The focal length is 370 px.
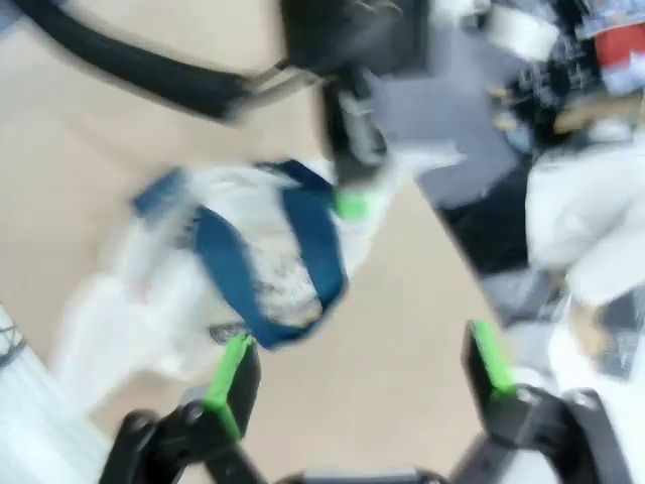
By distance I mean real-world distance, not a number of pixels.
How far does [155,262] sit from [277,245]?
13.0cm

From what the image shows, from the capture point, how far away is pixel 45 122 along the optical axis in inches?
13.97

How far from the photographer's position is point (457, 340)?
0.634 metres

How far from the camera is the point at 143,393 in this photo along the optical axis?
1.187ft

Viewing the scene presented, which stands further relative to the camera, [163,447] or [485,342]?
[485,342]

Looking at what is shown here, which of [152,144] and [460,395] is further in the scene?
[460,395]

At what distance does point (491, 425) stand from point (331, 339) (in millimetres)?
445

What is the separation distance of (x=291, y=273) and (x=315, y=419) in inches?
9.34

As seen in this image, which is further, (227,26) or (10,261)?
(227,26)

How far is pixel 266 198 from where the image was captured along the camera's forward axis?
37.0 centimetres

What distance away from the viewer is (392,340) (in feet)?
1.866

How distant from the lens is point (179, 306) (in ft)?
1.143

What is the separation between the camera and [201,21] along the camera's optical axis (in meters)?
0.486

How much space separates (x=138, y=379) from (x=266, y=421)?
0.180 metres

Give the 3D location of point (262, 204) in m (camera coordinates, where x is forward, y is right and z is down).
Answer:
(0.370, -0.067, -0.046)

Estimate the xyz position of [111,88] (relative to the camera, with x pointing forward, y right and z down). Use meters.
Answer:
(0.405, -0.295, -0.219)

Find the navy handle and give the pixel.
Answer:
[242,272]

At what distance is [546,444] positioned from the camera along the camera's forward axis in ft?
0.247
